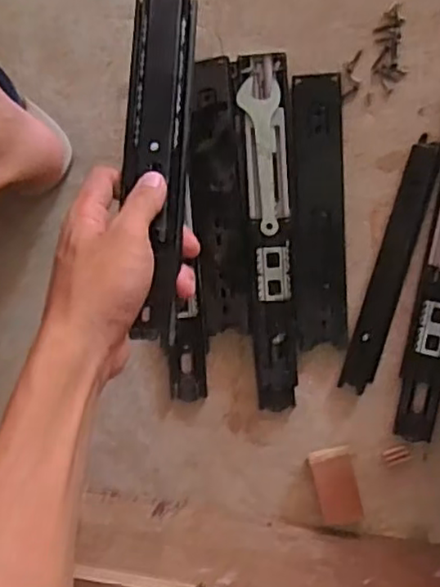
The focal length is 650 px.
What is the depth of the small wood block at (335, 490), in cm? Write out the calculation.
Opposite edges: (327, 448), (344, 526)
Actual size ≈ 7.3 cm
Size in the image = √((344 - 327)² + (526 - 448)²) = 80 px
Depth = focal length × actual size / size in the image = 650 × 7.3 / 80 = 59.3 cm
